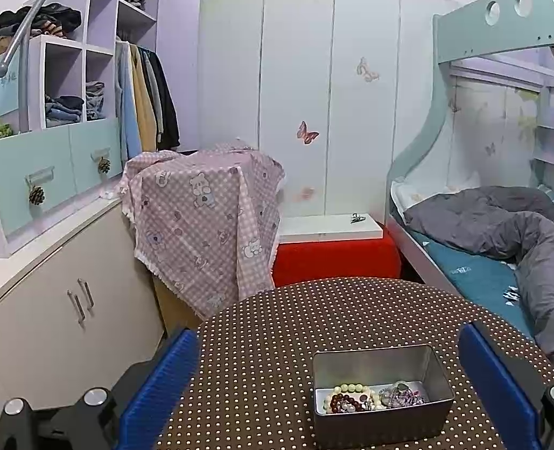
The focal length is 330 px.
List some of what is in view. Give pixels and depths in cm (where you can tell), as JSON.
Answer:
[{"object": "stool", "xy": [334, 254], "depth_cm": 168.1}, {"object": "tin", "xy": [383, 405]}]

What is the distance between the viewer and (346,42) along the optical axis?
164.4cm

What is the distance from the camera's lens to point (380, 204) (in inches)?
77.19

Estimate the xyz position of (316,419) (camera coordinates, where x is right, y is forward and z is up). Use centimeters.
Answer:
(3.1, 27.3, -18.3)

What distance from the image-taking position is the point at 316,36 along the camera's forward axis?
1.635 meters

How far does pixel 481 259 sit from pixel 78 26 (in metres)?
1.846

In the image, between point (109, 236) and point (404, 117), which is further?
point (404, 117)

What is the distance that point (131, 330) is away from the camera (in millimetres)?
1134

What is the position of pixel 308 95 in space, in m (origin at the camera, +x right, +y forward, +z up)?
(0.157, 1.754, 0.726)

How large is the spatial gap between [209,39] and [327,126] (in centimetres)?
85.1

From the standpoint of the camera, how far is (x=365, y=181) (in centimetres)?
191.8

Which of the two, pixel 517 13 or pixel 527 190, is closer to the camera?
pixel 517 13

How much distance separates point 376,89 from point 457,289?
1.217 metres

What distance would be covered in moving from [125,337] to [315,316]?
34.13 inches

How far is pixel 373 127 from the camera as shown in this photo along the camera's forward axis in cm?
180.7

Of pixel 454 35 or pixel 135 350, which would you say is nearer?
pixel 135 350

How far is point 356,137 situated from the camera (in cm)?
183.1

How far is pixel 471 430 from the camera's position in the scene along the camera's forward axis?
0.273 m
